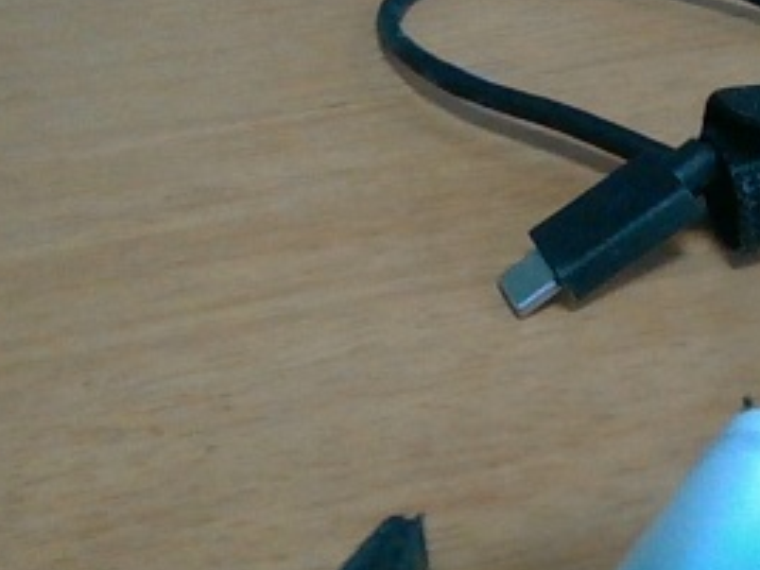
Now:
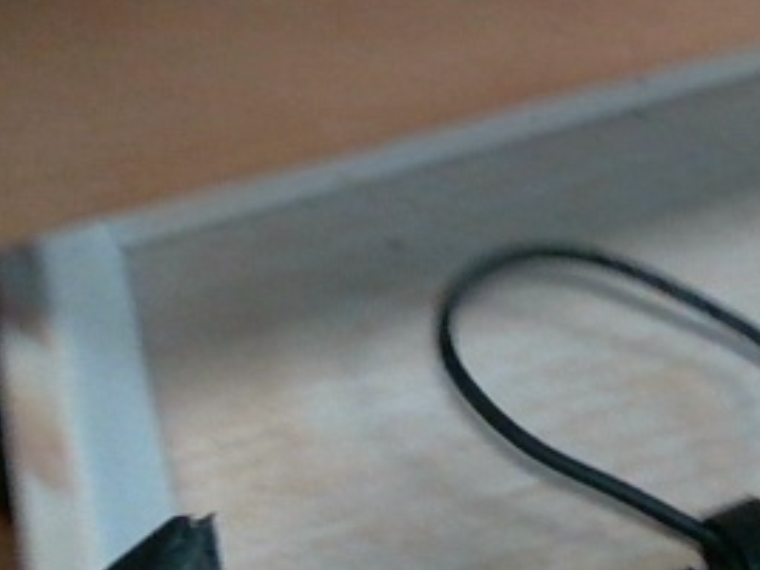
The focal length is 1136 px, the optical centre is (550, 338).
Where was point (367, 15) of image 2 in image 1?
out of view
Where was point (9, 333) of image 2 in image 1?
out of view
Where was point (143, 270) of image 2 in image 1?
out of view
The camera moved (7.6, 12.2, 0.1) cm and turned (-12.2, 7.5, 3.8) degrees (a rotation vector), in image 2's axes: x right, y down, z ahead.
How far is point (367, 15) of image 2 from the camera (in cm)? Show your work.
Match in image 1: out of view, so can't triangulate
Estimated depth ≈ 14.3 cm
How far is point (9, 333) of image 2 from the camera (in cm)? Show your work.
Match in image 1: out of view, so can't triangulate
Estimated depth ≈ 19.0 cm
